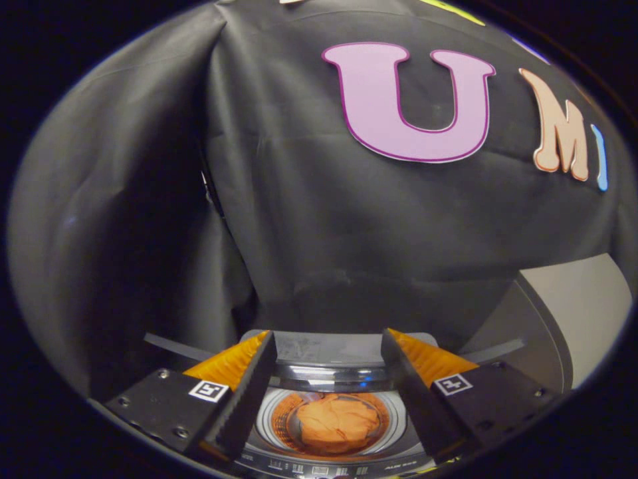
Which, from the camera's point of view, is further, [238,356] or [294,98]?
[294,98]

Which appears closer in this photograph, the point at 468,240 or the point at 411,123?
the point at 411,123

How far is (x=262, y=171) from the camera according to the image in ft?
1.061

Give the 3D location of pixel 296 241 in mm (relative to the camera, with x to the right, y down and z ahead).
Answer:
(-41, 3, 386)

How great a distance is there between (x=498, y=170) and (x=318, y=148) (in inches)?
11.35

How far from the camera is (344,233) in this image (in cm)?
37.0

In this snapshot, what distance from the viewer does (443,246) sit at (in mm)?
345

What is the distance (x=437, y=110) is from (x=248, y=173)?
0.309 m

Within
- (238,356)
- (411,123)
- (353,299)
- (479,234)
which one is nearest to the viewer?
(238,356)

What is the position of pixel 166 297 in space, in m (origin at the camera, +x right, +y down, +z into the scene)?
(-0.237, 0.097, 0.264)

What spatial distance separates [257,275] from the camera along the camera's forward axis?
1.265 ft

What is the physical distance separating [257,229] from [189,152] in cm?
19.6

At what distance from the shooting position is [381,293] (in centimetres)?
40.7

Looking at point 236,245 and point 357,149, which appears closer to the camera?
point 357,149

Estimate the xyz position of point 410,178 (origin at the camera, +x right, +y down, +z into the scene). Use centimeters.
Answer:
(13.7, -10.8, 30.0)

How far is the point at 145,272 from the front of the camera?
0.231m

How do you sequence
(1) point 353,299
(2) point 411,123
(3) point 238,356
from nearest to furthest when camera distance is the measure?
(3) point 238,356
(2) point 411,123
(1) point 353,299

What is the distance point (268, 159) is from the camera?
31.5 cm

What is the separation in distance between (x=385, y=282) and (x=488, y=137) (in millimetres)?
351

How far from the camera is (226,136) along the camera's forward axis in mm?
284

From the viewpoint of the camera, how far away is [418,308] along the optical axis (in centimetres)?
39.8

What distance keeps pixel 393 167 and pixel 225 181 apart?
0.259 meters

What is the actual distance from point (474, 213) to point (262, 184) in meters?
0.357
